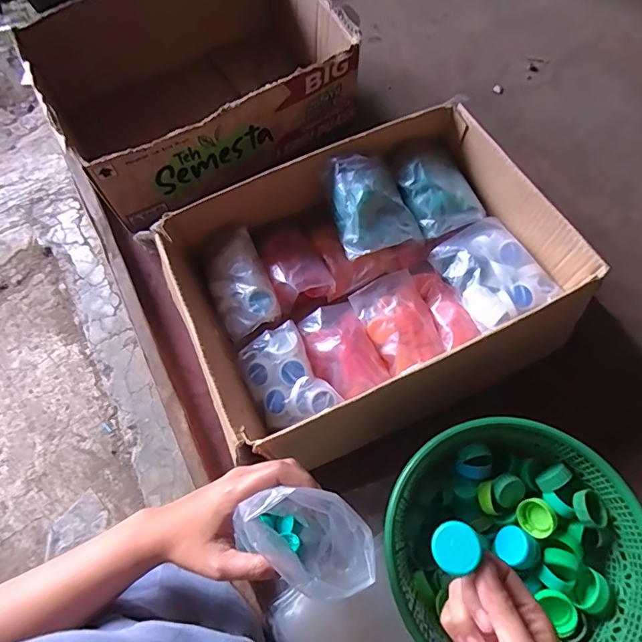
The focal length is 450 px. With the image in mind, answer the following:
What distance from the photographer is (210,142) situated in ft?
1.727

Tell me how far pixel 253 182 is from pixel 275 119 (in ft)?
0.448

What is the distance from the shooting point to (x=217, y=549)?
1.032 feet

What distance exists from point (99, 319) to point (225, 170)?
97.1cm

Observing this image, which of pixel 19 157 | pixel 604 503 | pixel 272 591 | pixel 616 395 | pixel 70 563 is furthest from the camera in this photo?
pixel 19 157

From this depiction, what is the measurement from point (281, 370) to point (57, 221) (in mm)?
1396

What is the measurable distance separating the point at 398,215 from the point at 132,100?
0.481 meters

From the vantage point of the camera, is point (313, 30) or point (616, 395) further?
point (313, 30)

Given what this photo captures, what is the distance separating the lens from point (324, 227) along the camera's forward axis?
52.8 cm

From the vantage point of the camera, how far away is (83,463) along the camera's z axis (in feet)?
4.007

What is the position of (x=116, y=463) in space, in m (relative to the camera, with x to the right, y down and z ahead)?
(-0.554, 0.384, 1.208)

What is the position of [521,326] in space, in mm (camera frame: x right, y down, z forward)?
(177, 4, 394)

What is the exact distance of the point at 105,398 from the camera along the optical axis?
127.4 centimetres

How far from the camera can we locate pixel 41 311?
139.1cm

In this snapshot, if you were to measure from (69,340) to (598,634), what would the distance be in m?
1.422

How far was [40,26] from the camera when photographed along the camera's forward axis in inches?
21.79

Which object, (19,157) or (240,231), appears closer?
(240,231)

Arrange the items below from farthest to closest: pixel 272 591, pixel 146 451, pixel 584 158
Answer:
pixel 146 451 > pixel 584 158 > pixel 272 591

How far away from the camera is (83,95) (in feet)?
2.073

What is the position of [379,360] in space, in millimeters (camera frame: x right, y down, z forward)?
(62, 41, 472)

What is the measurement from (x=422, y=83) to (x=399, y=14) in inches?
6.58

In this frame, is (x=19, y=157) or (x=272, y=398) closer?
(x=272, y=398)

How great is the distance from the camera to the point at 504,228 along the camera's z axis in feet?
1.592
